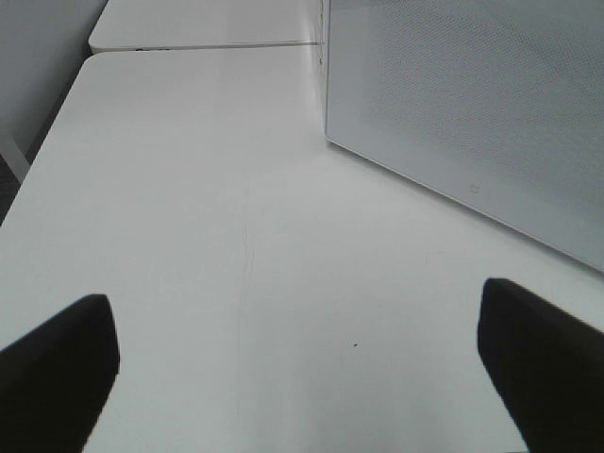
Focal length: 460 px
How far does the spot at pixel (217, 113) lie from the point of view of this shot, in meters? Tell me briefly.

Maybe 0.581 m.

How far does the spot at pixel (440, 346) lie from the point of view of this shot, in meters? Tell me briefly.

Maybe 0.367 m.

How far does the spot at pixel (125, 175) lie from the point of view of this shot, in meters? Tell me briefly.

Maybe 0.512 m.

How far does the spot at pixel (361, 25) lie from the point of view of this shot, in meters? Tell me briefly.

Maybe 0.392 m.

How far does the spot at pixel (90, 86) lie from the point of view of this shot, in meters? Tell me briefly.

Maybe 0.632 m.

